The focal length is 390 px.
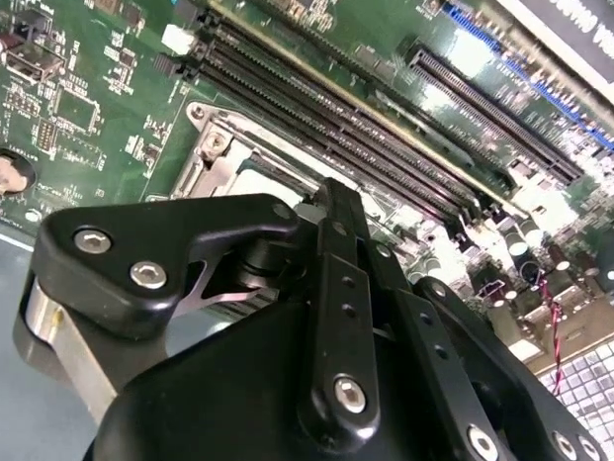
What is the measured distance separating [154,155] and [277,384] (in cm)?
14.2

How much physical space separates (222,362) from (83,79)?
0.15 m

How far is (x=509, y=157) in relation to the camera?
16.8cm

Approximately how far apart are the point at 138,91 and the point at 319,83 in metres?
0.07

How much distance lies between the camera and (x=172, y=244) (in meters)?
0.08

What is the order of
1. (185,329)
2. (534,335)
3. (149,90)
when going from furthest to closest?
1. (185,329)
2. (534,335)
3. (149,90)

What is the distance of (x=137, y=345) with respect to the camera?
7.0cm

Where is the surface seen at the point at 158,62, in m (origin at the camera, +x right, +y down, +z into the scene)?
(-0.051, -0.058, 0.135)

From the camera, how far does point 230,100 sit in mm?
161

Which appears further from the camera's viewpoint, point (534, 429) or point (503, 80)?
point (503, 80)

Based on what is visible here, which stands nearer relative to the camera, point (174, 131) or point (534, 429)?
point (534, 429)

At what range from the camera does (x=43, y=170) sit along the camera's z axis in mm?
188

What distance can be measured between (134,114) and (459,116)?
0.14 m

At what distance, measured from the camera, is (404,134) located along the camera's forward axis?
131 mm

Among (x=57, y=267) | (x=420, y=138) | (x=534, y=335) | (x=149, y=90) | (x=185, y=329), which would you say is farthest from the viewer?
(x=185, y=329)

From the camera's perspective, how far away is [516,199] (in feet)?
0.52

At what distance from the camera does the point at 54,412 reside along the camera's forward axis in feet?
0.59

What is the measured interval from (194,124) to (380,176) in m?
0.08

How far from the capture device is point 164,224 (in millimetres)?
86

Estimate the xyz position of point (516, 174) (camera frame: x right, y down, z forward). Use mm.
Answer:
(93, -25, 172)

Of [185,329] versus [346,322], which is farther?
[185,329]

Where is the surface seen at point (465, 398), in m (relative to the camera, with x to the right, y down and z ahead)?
(0.029, 0.031, 0.072)

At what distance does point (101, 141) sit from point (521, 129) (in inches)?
7.00
